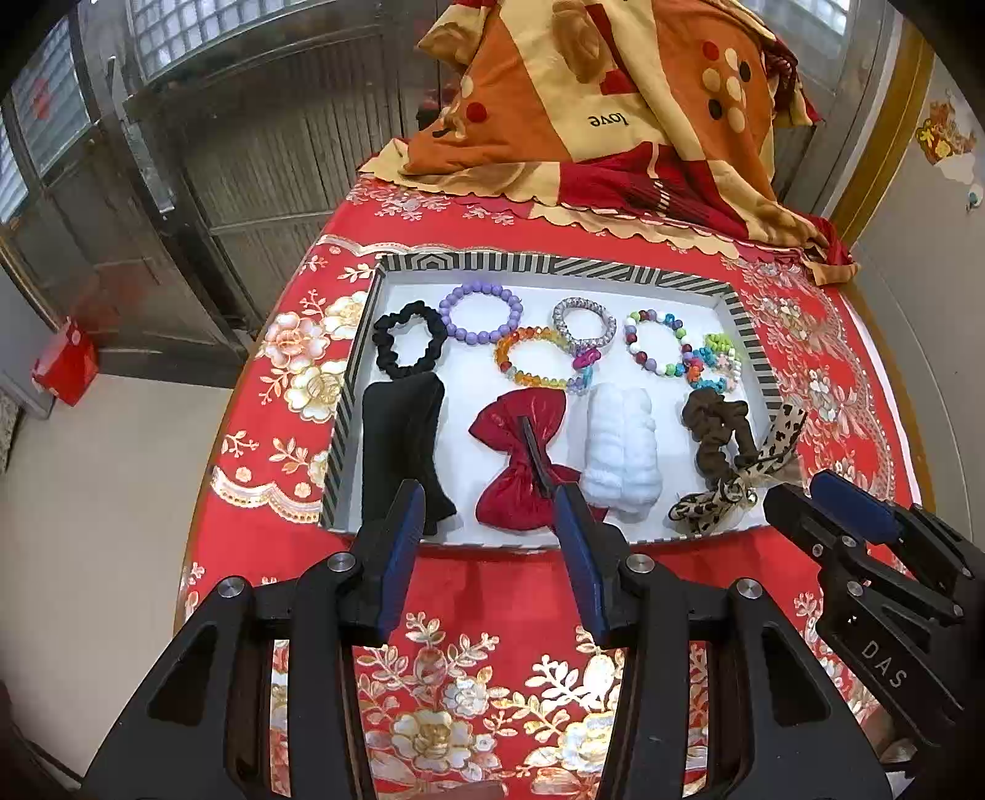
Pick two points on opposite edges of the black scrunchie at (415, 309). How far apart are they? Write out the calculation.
Physical span ≈ 5.5 cm
Edges: (377, 348), (446, 329)
Span in pixels = sqrt((446 - 377)^2 + (348 - 329)^2) = 72 px
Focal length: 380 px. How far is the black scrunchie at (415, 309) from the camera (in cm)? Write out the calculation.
Distance from the camera = focal length * physical span / span in pixels = 380 * 5.5 / 72 = 29.0 cm
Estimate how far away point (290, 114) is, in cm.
52.3
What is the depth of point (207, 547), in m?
0.20
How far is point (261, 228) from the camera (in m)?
0.79
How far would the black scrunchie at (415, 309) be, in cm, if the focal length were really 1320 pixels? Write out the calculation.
Distance from the camera = focal length * physical span / span in pixels = 1320 * 5.5 / 72 = 100.8 cm
